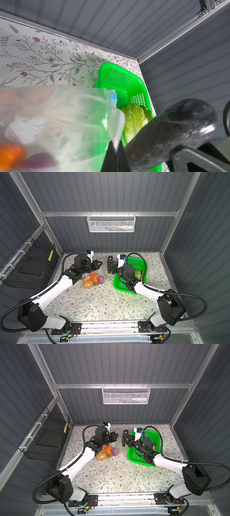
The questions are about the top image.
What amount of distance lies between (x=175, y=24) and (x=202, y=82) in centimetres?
32.9

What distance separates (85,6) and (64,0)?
2.72 inches

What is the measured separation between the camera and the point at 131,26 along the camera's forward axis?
1.746ft

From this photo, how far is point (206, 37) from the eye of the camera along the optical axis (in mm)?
562

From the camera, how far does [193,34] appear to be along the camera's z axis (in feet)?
1.981

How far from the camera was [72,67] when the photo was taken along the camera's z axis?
1.328 feet

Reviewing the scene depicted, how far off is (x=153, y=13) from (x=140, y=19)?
2.34 inches

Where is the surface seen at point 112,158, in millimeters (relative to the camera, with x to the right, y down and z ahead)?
(-2, 45, 72)

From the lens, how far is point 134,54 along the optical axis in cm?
78.8

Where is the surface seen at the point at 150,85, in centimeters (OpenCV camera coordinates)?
(25.4, -0.2, 78.0)

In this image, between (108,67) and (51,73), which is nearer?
(51,73)

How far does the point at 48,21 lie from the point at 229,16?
793mm

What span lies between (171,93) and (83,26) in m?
0.605

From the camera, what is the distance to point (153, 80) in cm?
76.3

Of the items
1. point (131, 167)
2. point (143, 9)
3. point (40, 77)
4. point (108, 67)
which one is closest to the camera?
point (131, 167)

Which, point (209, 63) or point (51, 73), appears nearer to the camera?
point (51, 73)

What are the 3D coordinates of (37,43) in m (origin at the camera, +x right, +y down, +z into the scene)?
(-0.252, -0.129, 0.351)

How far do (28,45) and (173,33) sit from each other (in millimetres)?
717

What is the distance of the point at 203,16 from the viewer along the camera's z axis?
1.814 ft

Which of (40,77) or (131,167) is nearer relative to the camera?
(131,167)

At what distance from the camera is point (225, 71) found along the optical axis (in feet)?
1.679

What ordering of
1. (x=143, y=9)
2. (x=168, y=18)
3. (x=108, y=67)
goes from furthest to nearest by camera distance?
(x=168, y=18)
(x=143, y=9)
(x=108, y=67)

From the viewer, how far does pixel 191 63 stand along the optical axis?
1.991 ft
